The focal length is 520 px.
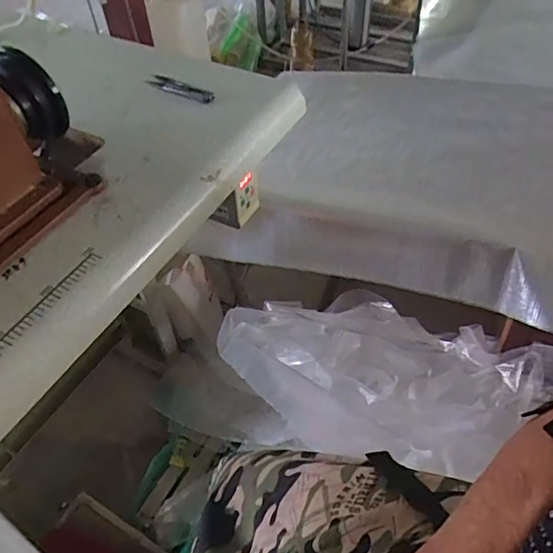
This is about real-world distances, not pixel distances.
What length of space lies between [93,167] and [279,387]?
385mm

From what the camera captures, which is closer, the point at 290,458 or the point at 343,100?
the point at 290,458

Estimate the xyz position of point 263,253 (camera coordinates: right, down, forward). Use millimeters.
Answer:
(-21, -38, 864)

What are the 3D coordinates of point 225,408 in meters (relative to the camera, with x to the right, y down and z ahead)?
(-0.097, 0.252, 0.986)

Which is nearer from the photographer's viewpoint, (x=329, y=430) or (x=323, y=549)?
(x=323, y=549)

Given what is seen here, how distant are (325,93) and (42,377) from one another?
0.871m

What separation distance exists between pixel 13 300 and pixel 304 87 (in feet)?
2.805

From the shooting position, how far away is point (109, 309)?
43.4 cm

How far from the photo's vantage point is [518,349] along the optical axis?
0.864 metres

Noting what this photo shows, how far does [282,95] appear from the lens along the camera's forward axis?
60.5cm

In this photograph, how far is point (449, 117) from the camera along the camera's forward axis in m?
0.955

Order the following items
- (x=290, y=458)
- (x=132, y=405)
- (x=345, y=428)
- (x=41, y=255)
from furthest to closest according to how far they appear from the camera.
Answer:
(x=132, y=405), (x=345, y=428), (x=290, y=458), (x=41, y=255)

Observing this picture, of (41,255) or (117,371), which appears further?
(117,371)

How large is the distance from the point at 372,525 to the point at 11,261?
1.263 feet

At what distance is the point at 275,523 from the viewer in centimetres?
53.0

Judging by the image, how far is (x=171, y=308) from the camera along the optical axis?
103.9 centimetres

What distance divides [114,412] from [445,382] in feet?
2.280

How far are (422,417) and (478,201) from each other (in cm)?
34.4

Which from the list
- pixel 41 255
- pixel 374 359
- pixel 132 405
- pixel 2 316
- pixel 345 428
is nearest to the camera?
pixel 2 316

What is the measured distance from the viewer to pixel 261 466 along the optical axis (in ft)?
1.972

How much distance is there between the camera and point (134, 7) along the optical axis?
1.719 meters

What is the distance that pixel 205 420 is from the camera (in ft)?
3.210

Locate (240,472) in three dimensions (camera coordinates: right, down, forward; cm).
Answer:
(-4.2, 23.1, 61.1)
